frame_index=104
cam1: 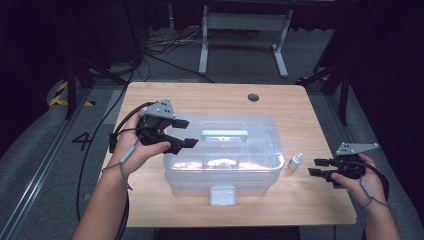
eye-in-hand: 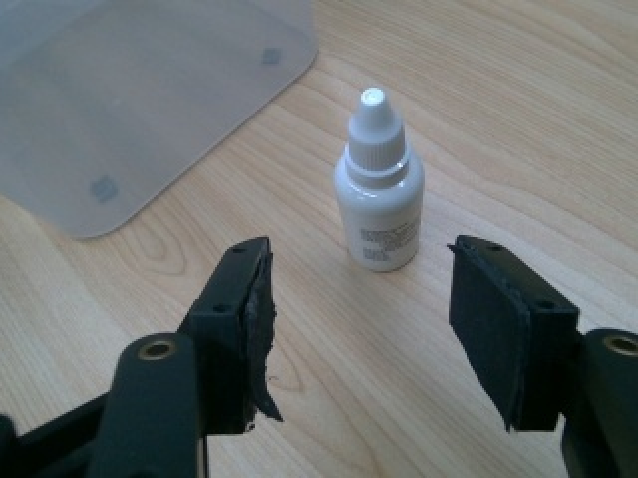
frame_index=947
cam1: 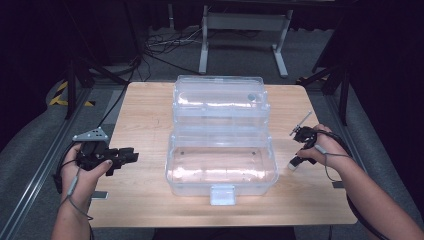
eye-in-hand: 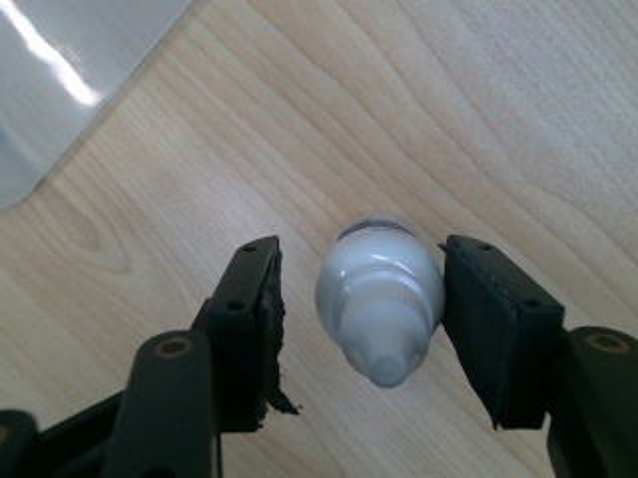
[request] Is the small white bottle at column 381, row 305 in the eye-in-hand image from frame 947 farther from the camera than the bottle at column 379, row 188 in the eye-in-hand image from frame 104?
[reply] no
